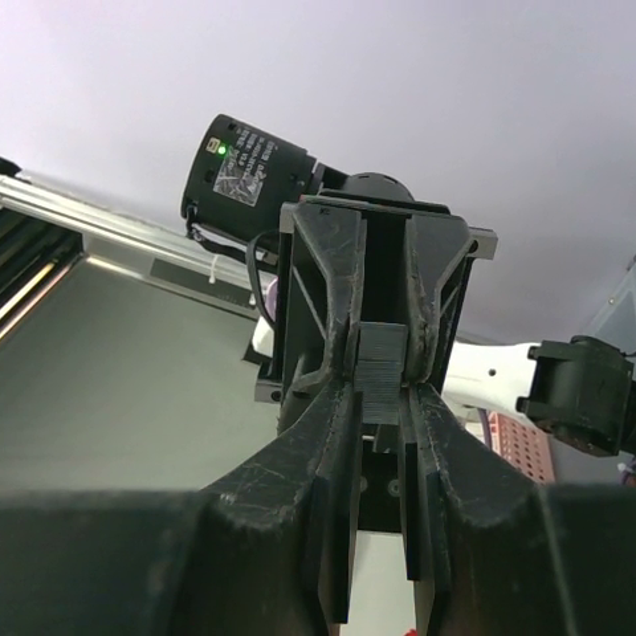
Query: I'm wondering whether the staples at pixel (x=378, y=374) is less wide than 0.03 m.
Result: yep
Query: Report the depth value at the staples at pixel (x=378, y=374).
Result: 0.139 m
